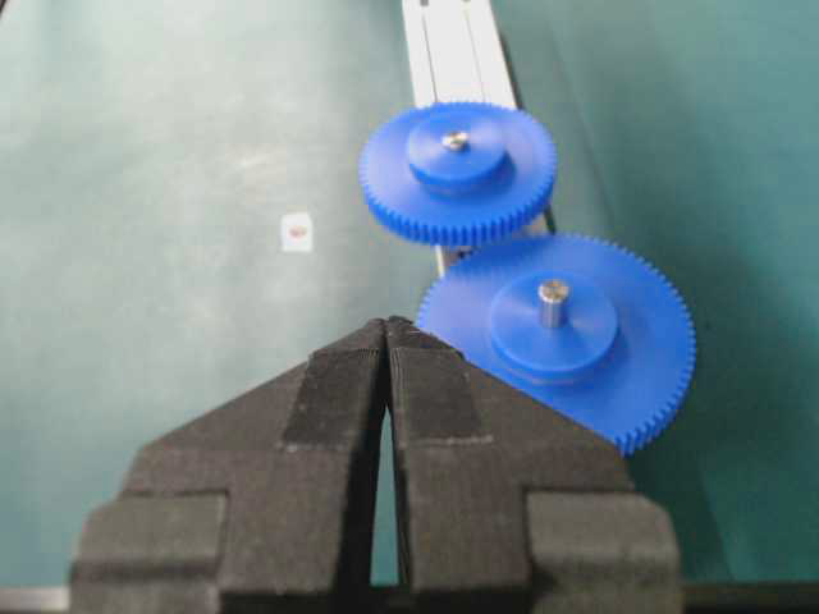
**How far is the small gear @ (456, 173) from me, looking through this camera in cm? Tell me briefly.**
Maybe 39.0 centimeters.

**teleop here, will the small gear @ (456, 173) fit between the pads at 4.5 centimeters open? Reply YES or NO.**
NO

